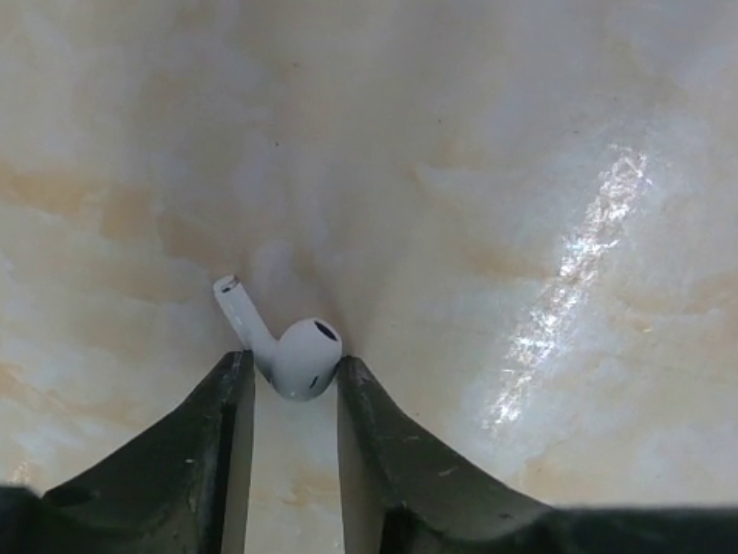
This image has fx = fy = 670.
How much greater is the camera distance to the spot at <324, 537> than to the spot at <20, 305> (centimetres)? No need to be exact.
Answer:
About 3cm.
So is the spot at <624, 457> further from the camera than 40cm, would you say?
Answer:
nope
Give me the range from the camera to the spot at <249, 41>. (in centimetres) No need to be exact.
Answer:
Roughly 12cm from the viewpoint.
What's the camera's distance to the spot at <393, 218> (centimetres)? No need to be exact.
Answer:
The spot at <393, 218> sits about 14cm away.
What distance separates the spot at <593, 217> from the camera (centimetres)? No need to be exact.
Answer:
It's roughly 14cm from the lens.
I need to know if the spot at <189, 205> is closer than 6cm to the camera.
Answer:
nope
